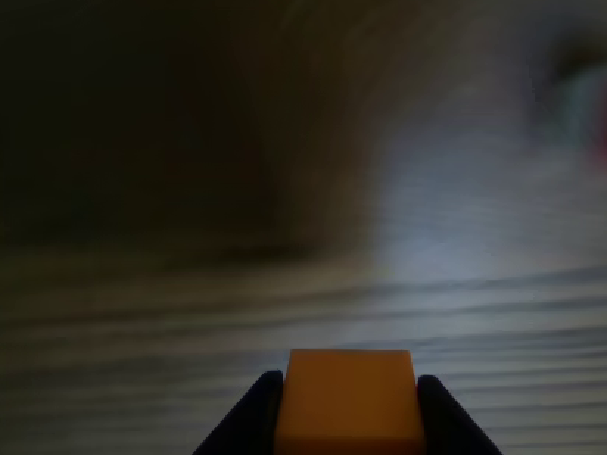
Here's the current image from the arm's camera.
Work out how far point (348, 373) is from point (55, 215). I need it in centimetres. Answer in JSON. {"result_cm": 11.0}
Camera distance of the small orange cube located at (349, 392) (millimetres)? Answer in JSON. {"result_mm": 86}
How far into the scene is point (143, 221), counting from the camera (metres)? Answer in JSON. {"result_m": 0.155}
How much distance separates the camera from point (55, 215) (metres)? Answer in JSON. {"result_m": 0.154}
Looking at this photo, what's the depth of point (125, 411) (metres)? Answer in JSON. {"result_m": 0.171}
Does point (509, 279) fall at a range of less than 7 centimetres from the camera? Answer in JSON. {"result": false}
